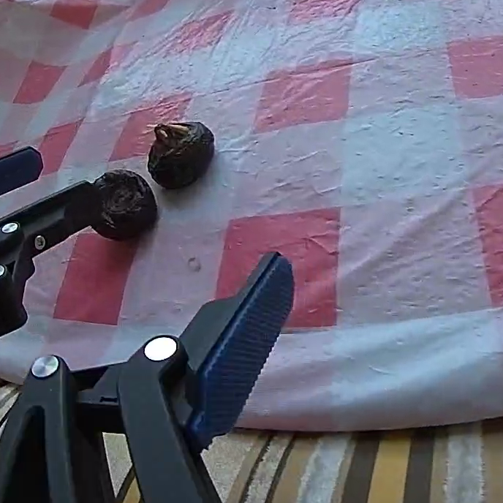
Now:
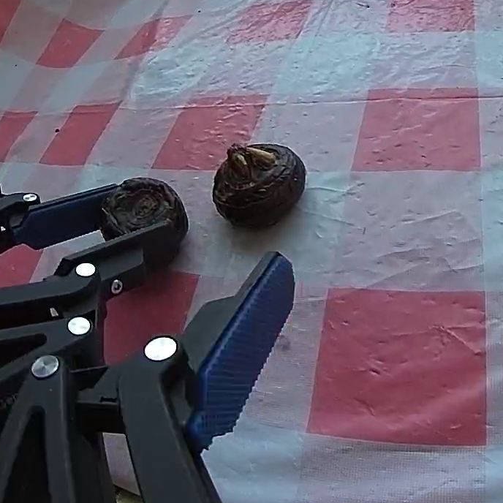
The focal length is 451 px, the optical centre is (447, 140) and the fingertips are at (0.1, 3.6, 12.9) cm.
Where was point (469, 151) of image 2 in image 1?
[339, 105]
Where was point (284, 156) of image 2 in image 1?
[195, 127]
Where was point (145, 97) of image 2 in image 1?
[102, 111]
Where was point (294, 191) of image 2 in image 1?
[203, 153]
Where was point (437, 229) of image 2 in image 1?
[308, 165]
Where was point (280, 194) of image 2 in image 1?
[191, 155]
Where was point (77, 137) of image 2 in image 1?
[51, 152]
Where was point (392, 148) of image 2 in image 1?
[281, 112]
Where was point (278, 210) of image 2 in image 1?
[192, 168]
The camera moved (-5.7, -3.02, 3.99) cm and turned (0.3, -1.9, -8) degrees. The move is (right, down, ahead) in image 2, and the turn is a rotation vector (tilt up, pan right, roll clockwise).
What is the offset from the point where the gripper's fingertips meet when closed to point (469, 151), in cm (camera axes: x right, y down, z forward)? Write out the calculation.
Same point in image 1: (339, 105)
Lens distortion: small
With the camera's turn undone = (339, 105) rotated by (-0.3, 1.9, 8) degrees = (360, 94)
Disparity in x = 360 - 469 = -109 px
Pixels from centre = 360 - 447 = -87 px
Depth = (focal length * move right - pixels from centre * move ahead) / disparity = (451 * (-5.7) - (-87) * 3.99) / (-109) = (-2570.7 - (-347.13)) / (-109) = -2223.57 / (-109) = 20.4 cm
Right of the camera = (x - centre x) * depth / focal length = (469 - 447) * 20.4 / 451 = 1.0 cm
Down from the camera = (y - centre y) * depth / focal length = (151 - 140) * 20.4 / 451 = 0.5 cm
From the fingertips = (right, down, depth) - fingertips = (1.0, 0.5, 20.4) - (0.1, 3.6, 12.9) = (0.9, -3.1, 7.5) cm
Is that point where the fingertips would close? no
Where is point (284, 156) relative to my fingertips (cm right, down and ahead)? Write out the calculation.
Same point in image 1: (195, 127)
Lens distortion: too large to triangulate
Depth: about 17.6 cm
Right of the camera: about -6.6 cm
Down from the camera: about 0.7 cm
From the fingertips = (right, down, depth) - fingertips = (-6.6, 0.7, 17.6) - (0.1, 3.6, 12.9) = (-6.7, -2.9, 4.7) cm
Is that point where the fingertips would close? no
